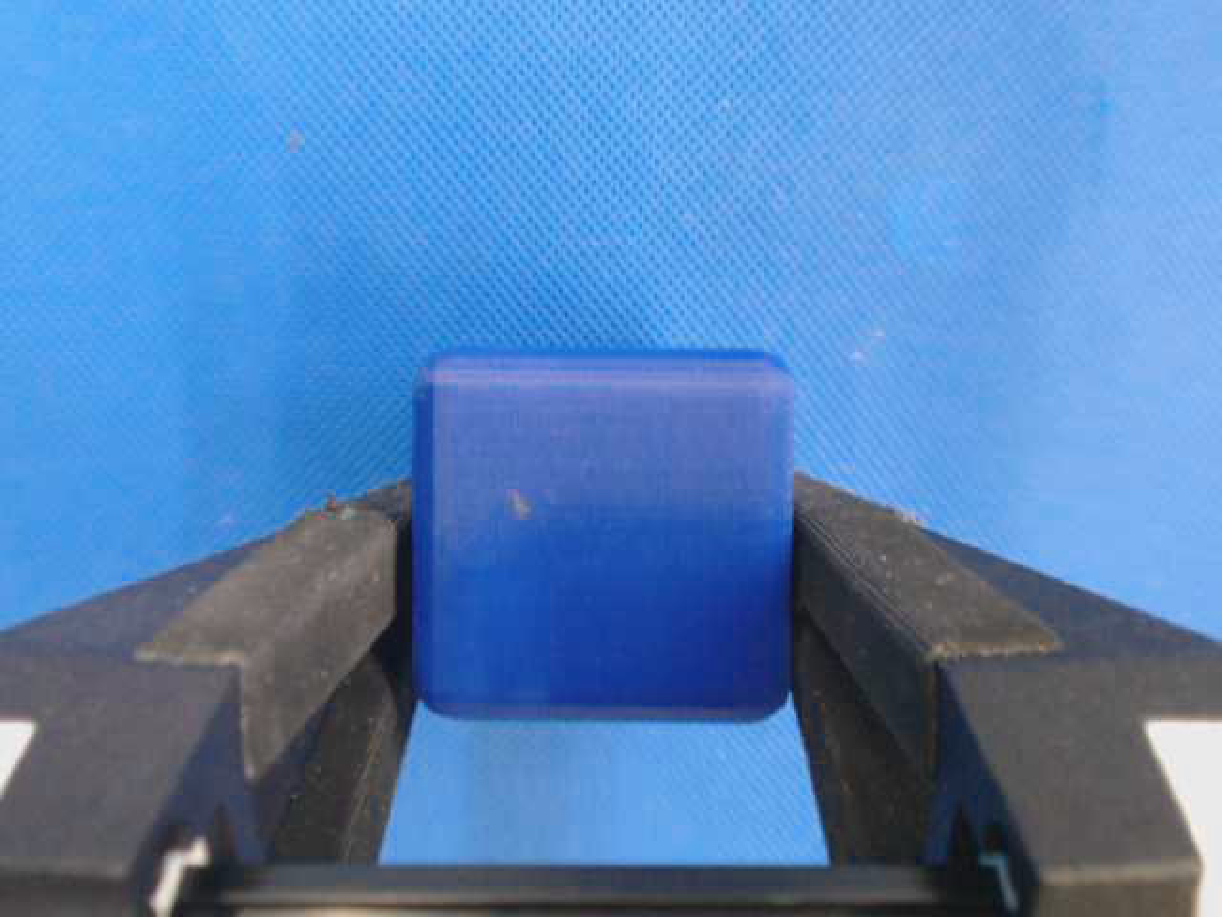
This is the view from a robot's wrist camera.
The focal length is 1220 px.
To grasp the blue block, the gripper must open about 0.041 m.
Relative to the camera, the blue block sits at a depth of 0.131 m.
